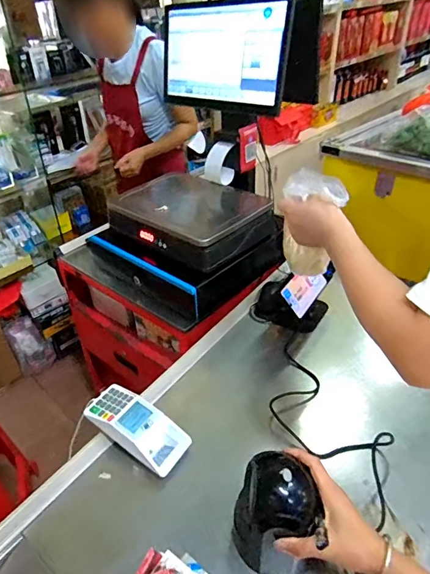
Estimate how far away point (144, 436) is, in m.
0.674
